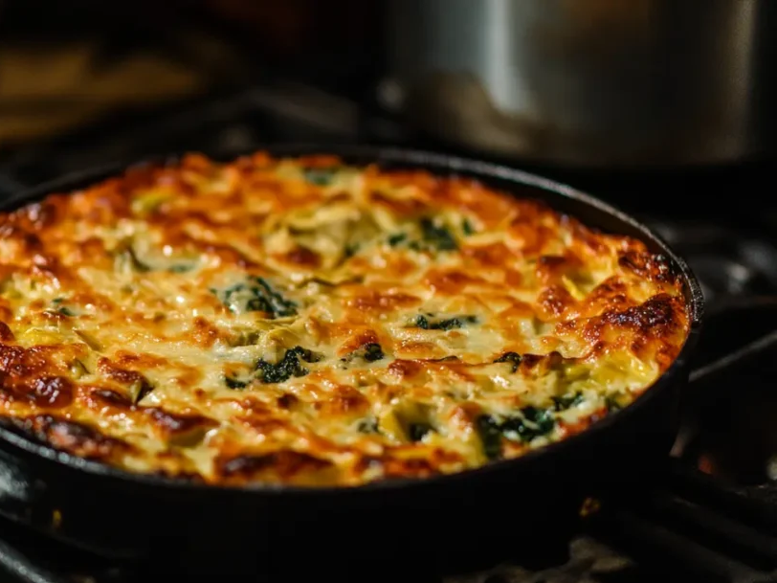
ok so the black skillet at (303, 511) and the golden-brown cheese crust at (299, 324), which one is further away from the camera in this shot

the golden-brown cheese crust

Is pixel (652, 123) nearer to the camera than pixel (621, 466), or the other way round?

Pixel (621, 466) is nearer.

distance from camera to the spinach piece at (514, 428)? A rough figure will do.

Depth: 59 centimeters.

